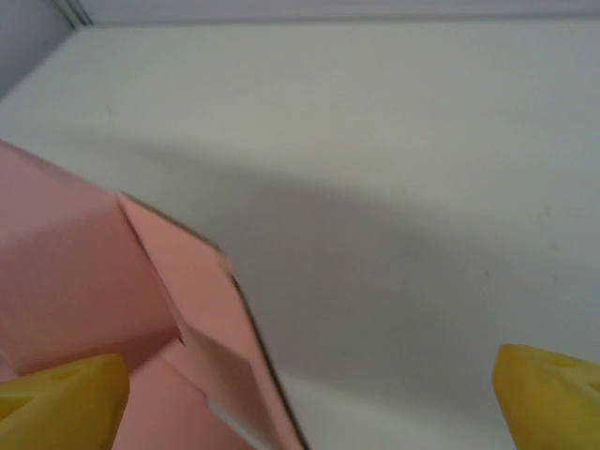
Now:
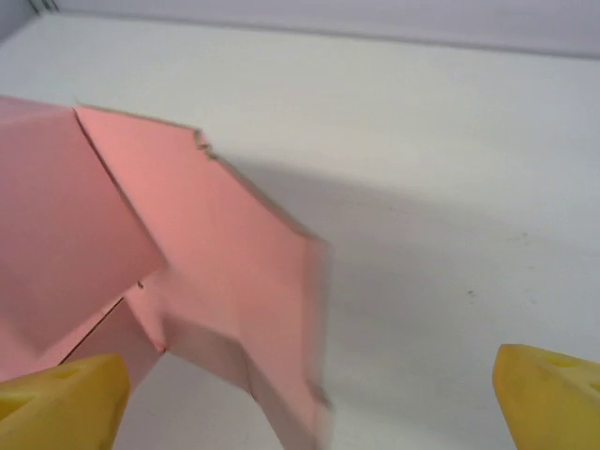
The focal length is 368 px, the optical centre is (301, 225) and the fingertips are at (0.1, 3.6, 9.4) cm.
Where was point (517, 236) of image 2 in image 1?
[538, 214]
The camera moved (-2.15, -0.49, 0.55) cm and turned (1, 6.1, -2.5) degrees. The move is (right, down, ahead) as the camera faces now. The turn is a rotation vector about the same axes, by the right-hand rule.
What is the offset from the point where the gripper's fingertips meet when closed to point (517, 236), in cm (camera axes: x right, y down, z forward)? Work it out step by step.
Same point in image 1: (538, 214)
Lens distortion: small
Corrected for the turn = (538, 214) rotated by (-1, -6.1, 2.5) degrees = (486, 230)
Disparity in x = 486 - 517 = -31 px
Pixels from centre = 486 - 301 = 185 px
Depth = (focal length * move right - pixels from centre * move ahead) / disparity = (368 * (-2.15) - 185 * 0.55) / (-31) = (-791.2 - 101.75) / (-31) = -892.95 / (-31) = 28.8 cm
Right of the camera: about 17.1 cm
Down from the camera: about 0.9 cm
From the fingertips = (right, down, depth) - fingertips = (17.1, 0.9, 28.8) - (0.1, 3.6, 9.4) = (17.0, -2.7, 19.4) cm
Would closing now pinch that exact spot? no
